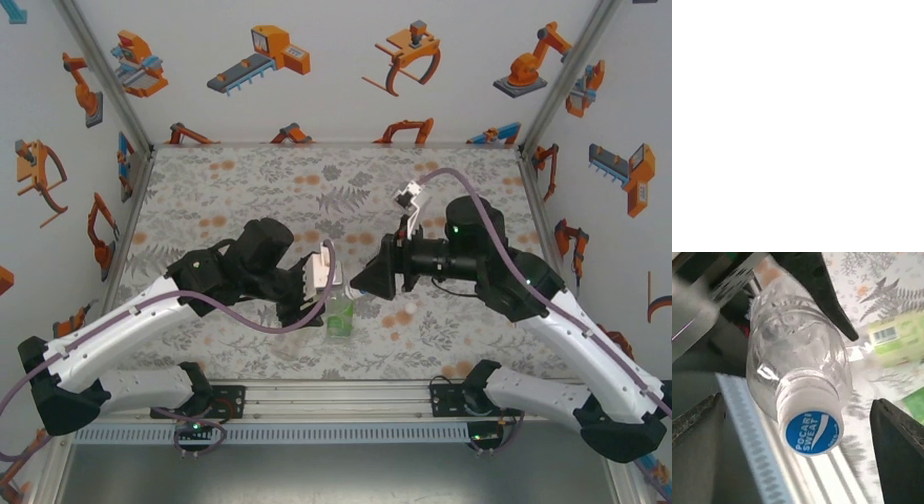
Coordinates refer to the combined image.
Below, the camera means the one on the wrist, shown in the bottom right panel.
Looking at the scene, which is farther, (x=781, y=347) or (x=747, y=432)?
(x=747, y=432)

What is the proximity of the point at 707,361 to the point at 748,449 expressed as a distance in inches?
13.86

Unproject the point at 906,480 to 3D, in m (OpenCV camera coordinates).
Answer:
(0.029, 0.027, 0.100)

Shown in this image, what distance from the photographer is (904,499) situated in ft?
0.335

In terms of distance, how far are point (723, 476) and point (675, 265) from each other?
484 millimetres

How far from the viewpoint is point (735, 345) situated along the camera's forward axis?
242 mm

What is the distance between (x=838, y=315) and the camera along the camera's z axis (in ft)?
0.772

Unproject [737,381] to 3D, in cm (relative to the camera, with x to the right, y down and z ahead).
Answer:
(-9.5, 0.4, 59.0)

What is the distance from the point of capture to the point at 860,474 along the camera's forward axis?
0.464 meters

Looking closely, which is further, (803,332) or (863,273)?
(863,273)

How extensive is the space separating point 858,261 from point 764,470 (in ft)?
1.083

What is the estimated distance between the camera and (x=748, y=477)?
53.8cm

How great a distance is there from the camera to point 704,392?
61.8 cm

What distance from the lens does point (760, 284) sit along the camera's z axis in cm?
61.6

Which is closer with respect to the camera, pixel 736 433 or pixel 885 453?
pixel 885 453

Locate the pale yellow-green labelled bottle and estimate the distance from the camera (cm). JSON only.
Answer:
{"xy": [917, 332], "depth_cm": 40.7}

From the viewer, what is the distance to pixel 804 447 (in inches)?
6.73

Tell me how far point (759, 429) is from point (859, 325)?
0.209 meters
